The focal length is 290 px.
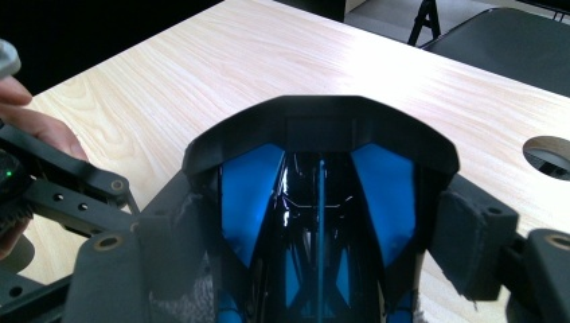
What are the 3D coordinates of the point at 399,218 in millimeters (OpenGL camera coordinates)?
(31, -15, -78)

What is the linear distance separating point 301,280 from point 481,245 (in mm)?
45

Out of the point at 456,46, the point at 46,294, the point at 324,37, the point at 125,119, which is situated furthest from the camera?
the point at 456,46

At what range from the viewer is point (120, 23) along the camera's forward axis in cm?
71.0

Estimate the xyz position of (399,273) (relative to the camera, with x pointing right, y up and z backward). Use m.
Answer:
(0.032, -0.032, -0.082)

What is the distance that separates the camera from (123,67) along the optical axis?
44.8cm

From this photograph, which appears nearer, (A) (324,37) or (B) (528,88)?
(B) (528,88)

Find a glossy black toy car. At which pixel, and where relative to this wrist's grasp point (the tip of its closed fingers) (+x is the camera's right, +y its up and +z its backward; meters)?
(319,222), offset (0.001, -0.011, 0.030)

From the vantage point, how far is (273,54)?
0.41m

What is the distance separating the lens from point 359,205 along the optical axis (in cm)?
8.1

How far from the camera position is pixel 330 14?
1.24 m

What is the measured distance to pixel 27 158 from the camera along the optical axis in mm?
123

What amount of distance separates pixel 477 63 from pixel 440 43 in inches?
4.55

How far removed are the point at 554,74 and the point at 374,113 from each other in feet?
2.60

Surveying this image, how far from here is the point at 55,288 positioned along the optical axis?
2.25 inches

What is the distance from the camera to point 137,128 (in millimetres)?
351

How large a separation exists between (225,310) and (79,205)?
8.9 centimetres

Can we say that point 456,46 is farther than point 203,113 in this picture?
Yes

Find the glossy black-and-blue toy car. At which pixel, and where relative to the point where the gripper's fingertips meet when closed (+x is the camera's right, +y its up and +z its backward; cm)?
(316, 202), offset (0.0, -0.5, 2.9)
